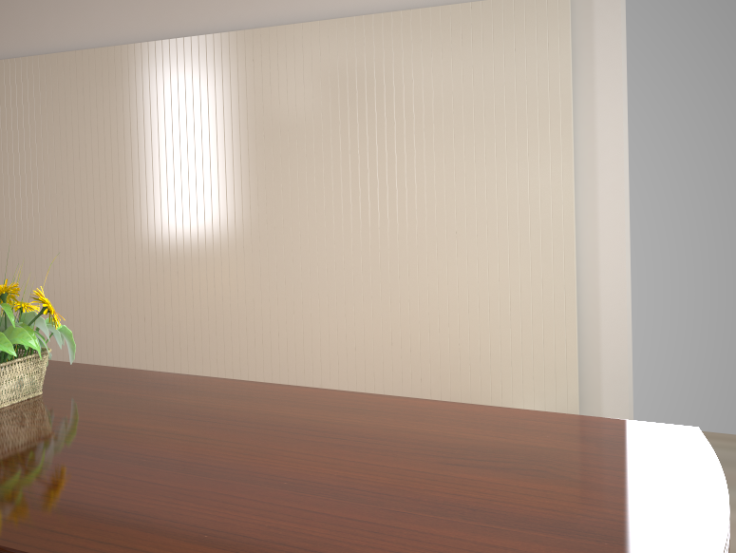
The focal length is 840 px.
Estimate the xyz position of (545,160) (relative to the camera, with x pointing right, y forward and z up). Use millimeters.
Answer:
(807, 3805, 529)

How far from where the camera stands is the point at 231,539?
3.20 feet

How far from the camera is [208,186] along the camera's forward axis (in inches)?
182

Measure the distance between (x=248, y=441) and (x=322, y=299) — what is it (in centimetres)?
308

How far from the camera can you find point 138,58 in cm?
472

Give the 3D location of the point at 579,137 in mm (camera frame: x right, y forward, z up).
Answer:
(962, 3796, 632)

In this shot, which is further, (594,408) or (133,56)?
(133,56)

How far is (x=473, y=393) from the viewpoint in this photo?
13.5ft

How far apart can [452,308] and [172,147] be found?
1.85 metres

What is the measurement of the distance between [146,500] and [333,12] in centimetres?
355

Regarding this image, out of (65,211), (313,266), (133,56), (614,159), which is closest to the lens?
(614,159)

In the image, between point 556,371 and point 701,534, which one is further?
point 556,371

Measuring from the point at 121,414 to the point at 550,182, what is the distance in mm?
2733

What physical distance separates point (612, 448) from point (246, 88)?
3.57m

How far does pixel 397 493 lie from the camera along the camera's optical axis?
3.60 feet

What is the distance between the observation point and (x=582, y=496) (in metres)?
1.08

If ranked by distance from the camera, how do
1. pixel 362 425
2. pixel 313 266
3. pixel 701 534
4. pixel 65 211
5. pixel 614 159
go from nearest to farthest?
1. pixel 701 534
2. pixel 362 425
3. pixel 614 159
4. pixel 313 266
5. pixel 65 211

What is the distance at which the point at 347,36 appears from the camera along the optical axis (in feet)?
13.6

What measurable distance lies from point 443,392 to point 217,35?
2243 mm

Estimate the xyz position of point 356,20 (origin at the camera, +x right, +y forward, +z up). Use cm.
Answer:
(-6, 411, 128)

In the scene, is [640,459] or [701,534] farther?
[640,459]

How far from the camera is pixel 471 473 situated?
45.7 inches

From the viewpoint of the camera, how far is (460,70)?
392 centimetres
